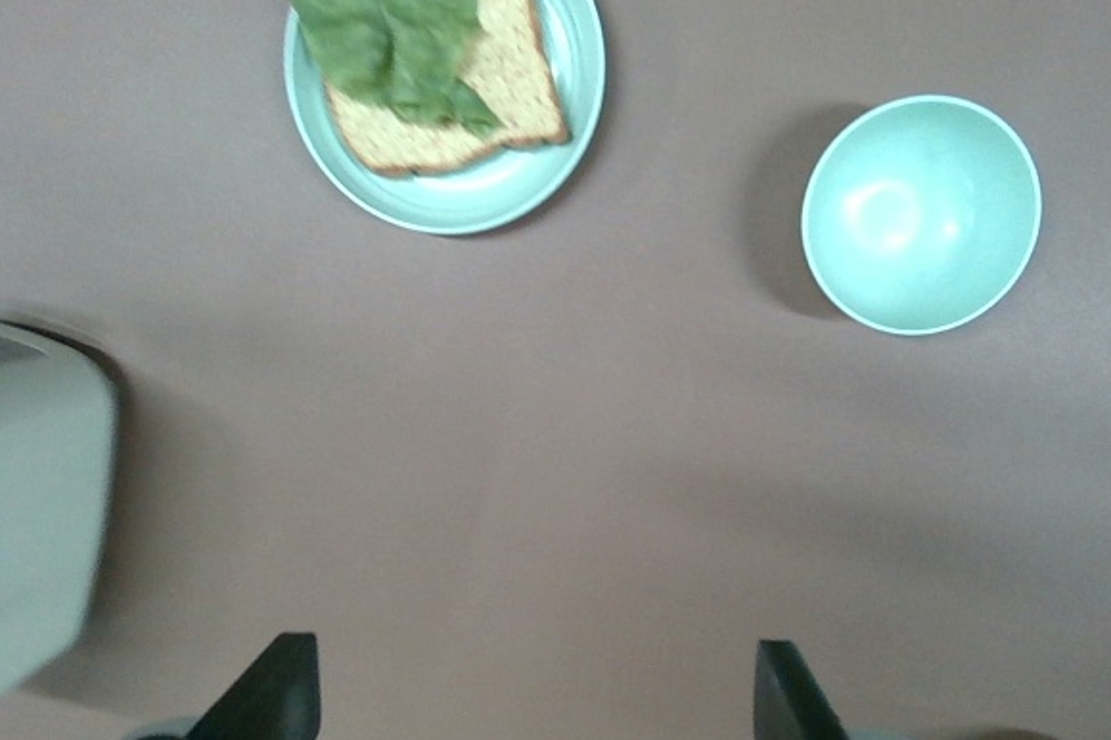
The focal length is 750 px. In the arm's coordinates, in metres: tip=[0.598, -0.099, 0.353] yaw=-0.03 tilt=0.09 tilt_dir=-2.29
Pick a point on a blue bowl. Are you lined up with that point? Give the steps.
Blue bowl: at (920, 213)
Where the gripper would land: (599, 407)
Offset right in the picture ≈ 0.206 m
Offset up in the picture ≈ 0.124 m
Picture right, in the arm's axes = (cos(yaw), sin(yaw)) = (cos(-0.03), sin(-0.03)) = (1.000, -0.030)
Picture up, in the arm's axes = (-sin(yaw), cos(yaw)) = (0.030, 1.000)
Move = offset right × picture right + offset up × picture up = 0.206 × (1.000, -0.030) + 0.124 × (0.030, 1.000) = (0.210, 0.118) m
New position = tip + move = (0.598, -0.099) + (0.210, 0.118) = (0.808, 0.019) m
Distance to move = √(0.210² + 0.118²) = 0.241 m
Lined up (within 0.02 m)? 0.241 ≥ 0.02, so no
